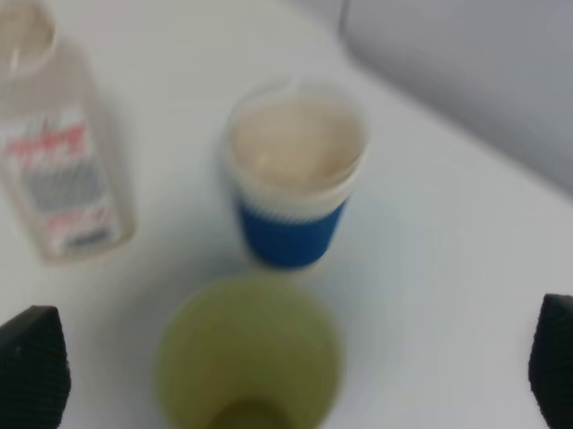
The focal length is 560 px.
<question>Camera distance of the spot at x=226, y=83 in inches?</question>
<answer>That's 19.3 inches.</answer>
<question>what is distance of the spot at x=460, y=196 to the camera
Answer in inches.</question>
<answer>Depth: 16.5 inches.</answer>
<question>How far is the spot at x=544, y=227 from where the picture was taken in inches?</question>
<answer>Estimated at 16.0 inches.</answer>
